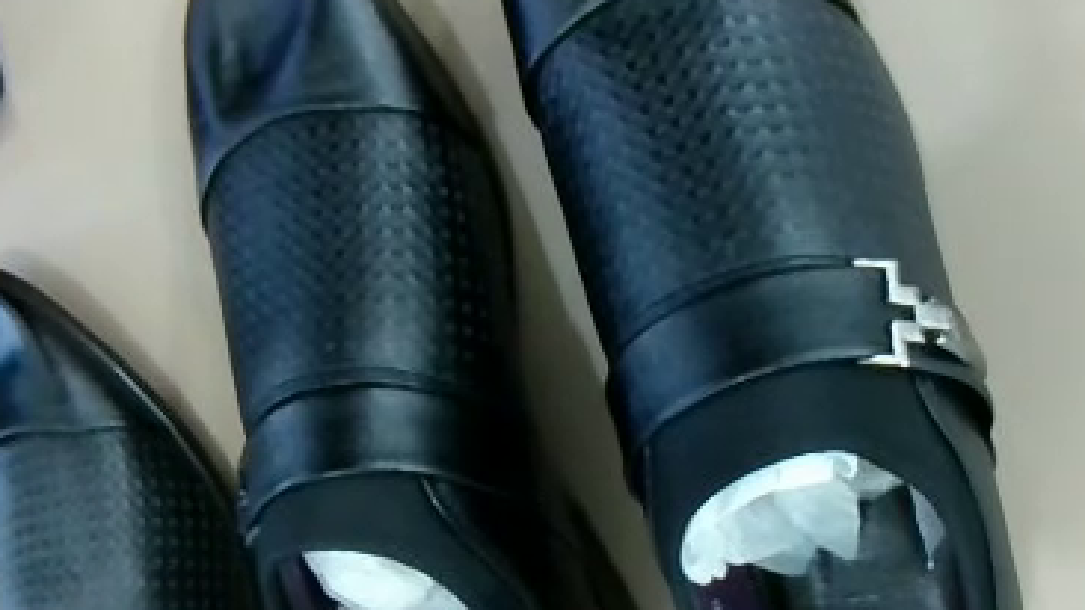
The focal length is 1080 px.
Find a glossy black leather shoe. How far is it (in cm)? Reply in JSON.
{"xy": [798, 383], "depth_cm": 21.1}
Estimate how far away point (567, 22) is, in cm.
24.1
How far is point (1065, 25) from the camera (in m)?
0.26
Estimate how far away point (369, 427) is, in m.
0.23
